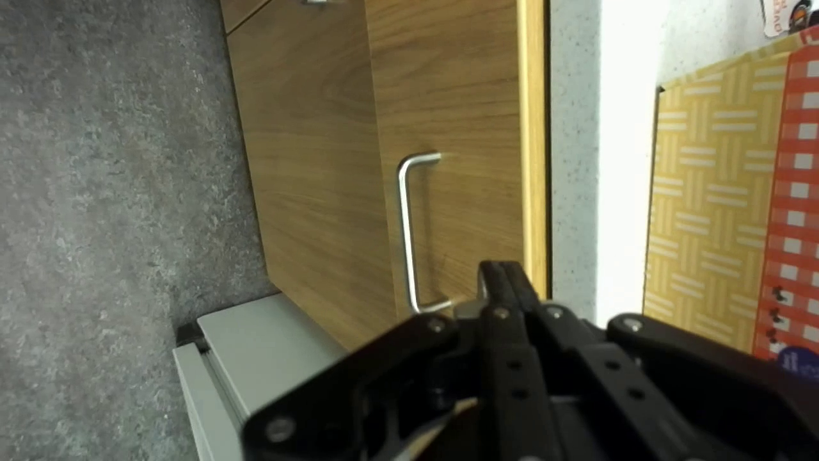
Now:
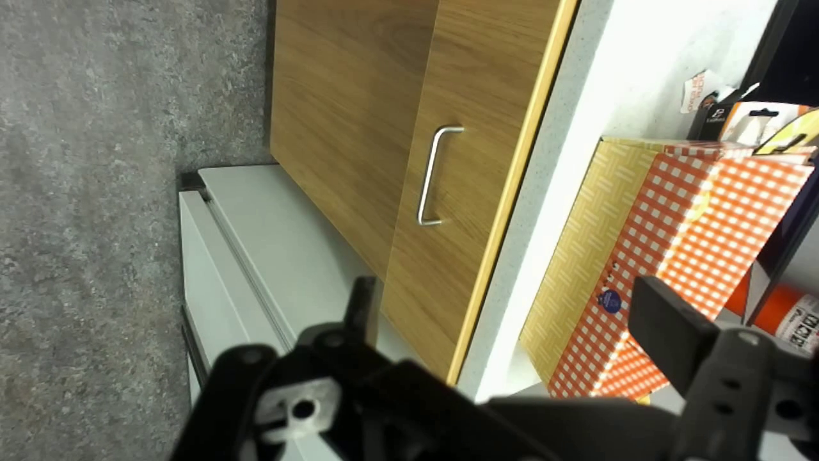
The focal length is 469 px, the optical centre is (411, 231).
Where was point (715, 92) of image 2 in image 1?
[804, 2]
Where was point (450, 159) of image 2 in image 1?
[436, 205]
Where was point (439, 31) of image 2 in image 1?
[375, 43]
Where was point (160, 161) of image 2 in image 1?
[153, 319]
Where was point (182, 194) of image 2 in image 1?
[175, 352]
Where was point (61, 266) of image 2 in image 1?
out of view
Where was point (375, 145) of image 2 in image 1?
[357, 228]
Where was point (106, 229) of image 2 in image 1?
[104, 412]
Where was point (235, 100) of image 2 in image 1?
[225, 234]
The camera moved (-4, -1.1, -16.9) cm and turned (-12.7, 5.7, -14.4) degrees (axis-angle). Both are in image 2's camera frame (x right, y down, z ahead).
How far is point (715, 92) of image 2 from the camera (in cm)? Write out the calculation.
In image 1: (804, 2)
Lens distortion: small
With the camera's turn undone = (804, 2) rotated by (12.7, -5.7, 14.4) degrees = (826, -6)
Parallax in x = 826 - 715 = 111 px
Pixels from centre = 826 - 411 = 415 px
Depth = (focal length * move right - pixels from centre * move ahead) / parallax = (469 * (-4) - 415 * (-16.9)) / 111 = (-1876 - (-7013.5)) / 111 = 5137.5 / 111 = 46.3 cm
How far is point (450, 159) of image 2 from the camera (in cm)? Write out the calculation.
In image 1: (436, 205)
Lens distortion: small
With the camera's turn undone = (436, 205) rotated by (12.7, -5.7, 14.4) degrees = (409, 100)
Parallax in y = 100 - 159 = -59 px
Pixels from centre = 100 - 231 = -131 px
Depth = (focal length * move down - pixels from centre * move ahead) / parallax = (469 * (-1.1) - (-131) * (-16.9)) / (-59) = (-515.9 - 2213.9) / (-59) = -2729.8 / (-59) = 46.3 cm
